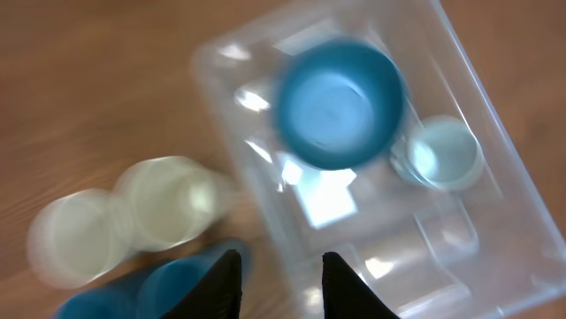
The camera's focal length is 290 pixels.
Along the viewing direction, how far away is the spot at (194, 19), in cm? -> Approx. 47cm.
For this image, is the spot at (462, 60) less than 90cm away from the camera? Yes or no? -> Yes.
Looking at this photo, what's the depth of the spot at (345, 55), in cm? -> Approx. 38cm.
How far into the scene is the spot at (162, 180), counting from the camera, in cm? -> Approx. 31cm.
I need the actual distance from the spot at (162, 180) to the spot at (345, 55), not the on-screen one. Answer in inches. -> Approx. 11in.
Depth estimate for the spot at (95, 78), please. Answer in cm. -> Approx. 48cm.
